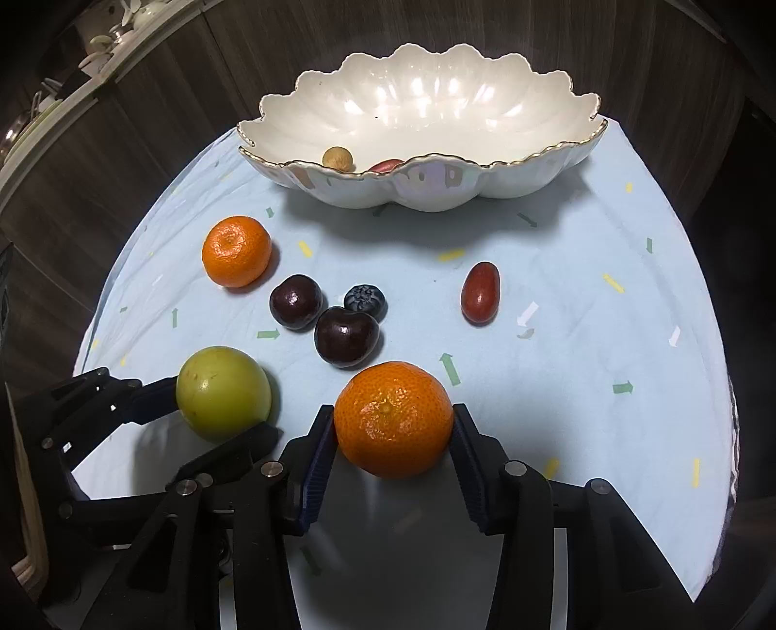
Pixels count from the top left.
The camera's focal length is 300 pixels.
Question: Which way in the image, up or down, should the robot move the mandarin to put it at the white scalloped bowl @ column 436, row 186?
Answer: up

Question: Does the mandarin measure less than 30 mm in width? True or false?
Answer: false

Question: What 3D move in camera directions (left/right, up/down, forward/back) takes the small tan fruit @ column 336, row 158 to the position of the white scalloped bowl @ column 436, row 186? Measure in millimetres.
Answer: right by 61 mm; down by 63 mm; back by 68 mm

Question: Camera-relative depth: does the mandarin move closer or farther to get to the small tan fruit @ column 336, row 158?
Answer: farther

